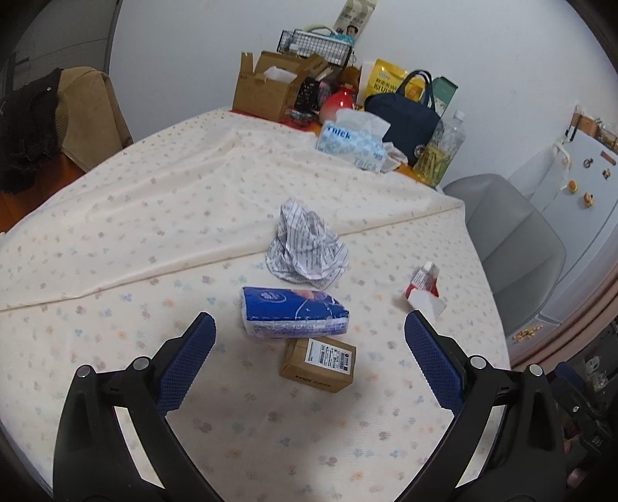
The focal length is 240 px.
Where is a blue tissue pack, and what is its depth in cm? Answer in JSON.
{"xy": [294, 312], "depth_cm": 15.0}
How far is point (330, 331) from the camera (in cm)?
15.7
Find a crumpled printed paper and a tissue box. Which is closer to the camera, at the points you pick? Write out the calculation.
Crumpled printed paper: pixel (306, 248), depth ~ 19.2 cm
Tissue box: pixel (351, 148), depth ~ 42.5 cm
Comparison: 19.2 < 42.5
Closer: crumpled printed paper
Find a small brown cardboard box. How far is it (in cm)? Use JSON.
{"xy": [316, 363], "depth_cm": 14.1}
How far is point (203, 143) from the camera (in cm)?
35.1
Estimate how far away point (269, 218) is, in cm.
26.5
